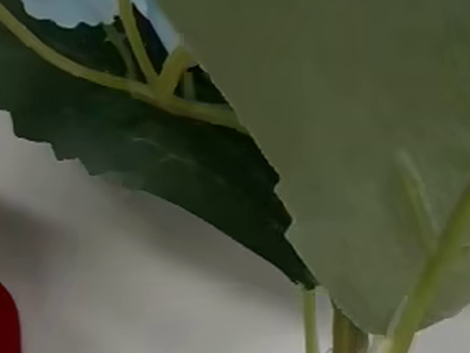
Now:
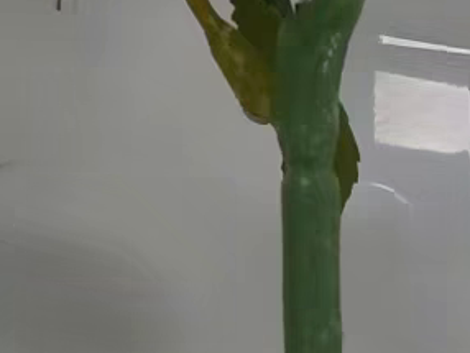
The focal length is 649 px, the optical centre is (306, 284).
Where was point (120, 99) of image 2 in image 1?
out of view
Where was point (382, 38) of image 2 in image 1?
out of view
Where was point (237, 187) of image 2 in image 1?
out of view
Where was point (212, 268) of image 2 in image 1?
out of view
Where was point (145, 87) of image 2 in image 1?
out of view
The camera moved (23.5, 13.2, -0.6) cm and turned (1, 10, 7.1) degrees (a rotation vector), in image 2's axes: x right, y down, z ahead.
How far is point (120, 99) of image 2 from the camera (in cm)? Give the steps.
Match in image 1: out of view, so can't triangulate
Depth by eye ≈ 15.4 cm
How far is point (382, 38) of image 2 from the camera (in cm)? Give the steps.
Match in image 1: out of view, so can't triangulate
Depth by eye ≈ 17.1 cm
